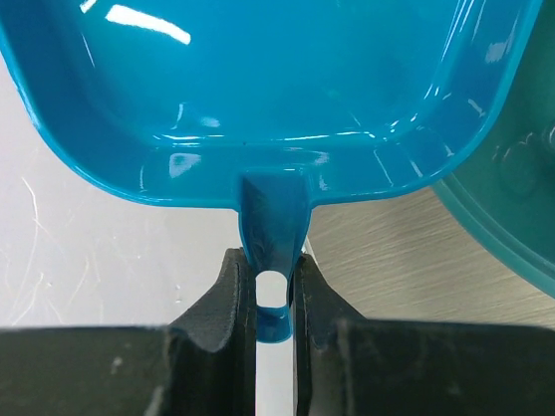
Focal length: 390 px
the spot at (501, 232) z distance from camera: 15 centimeters
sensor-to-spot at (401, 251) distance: 45 centimeters
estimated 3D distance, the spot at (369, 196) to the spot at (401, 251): 36 centimeters
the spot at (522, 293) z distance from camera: 37 centimeters
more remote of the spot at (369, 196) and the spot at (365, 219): The spot at (365, 219)
